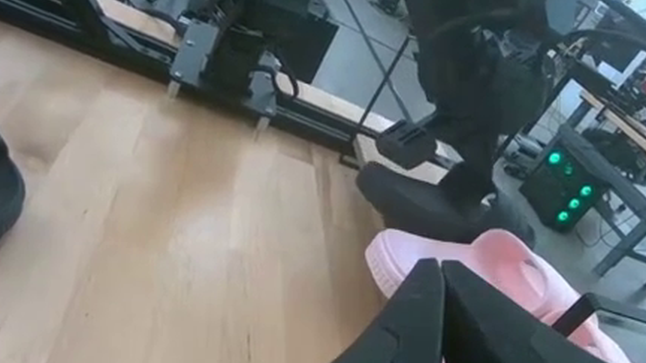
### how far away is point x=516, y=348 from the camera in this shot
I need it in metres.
0.064

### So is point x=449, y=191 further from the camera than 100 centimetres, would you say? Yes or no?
no

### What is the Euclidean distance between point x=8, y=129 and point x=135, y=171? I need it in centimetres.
9.3

